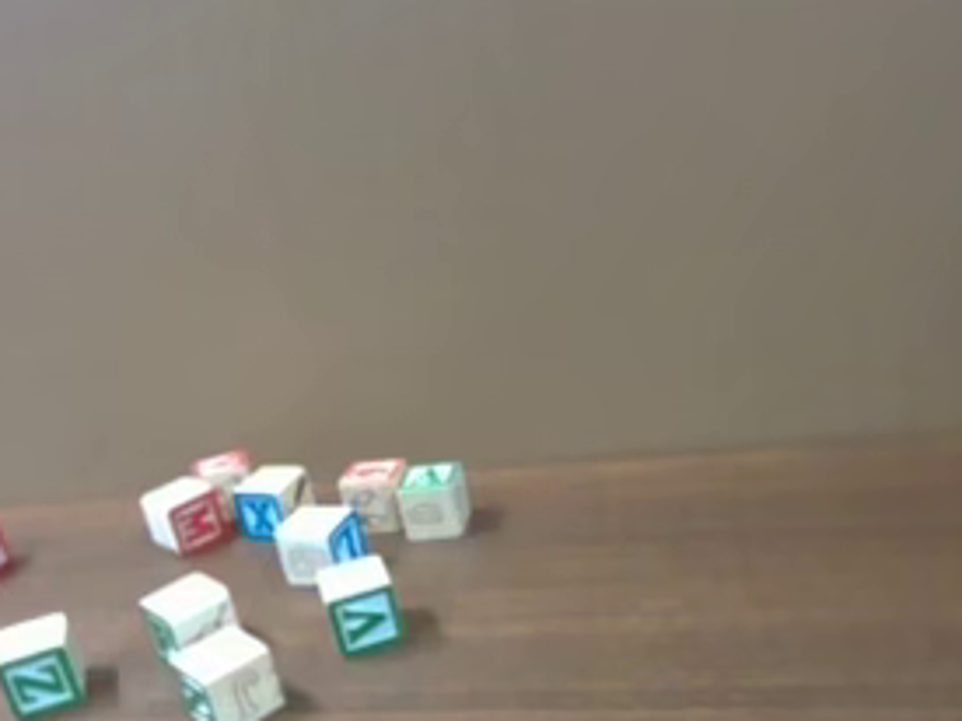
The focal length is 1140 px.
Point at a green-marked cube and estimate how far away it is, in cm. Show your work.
Pixel: (36, 663)
Edges: (24, 621), (50, 712)
Apparent span = √((50 - 24)² + (712 - 621)²) = 95 px
Real span ≈ 4.2 cm
Depth = focal length × real span / apparent span = 1140 × 4.2 / 95 = 50.4 cm
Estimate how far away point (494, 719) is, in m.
0.448
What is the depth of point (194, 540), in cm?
62.8
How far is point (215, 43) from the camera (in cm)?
58.9
